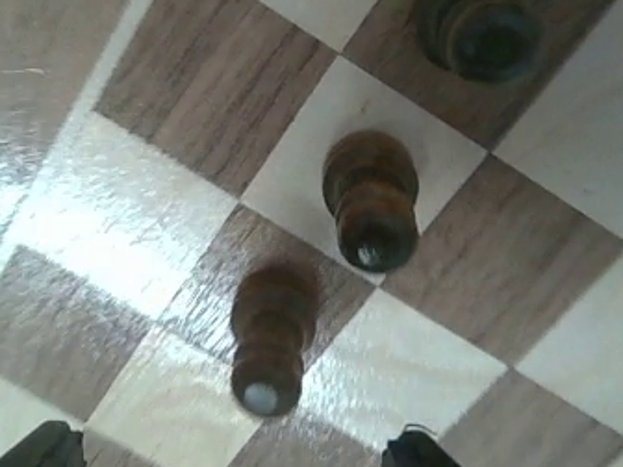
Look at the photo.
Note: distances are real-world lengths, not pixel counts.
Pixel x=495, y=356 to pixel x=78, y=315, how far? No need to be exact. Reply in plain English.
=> It comes to 79 mm.
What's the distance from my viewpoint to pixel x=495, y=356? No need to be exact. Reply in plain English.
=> 139 mm from the camera.
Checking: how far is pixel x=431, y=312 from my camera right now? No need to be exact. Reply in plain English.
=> It's about 136 mm away.
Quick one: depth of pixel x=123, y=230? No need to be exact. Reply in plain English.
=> Approximately 130 mm.
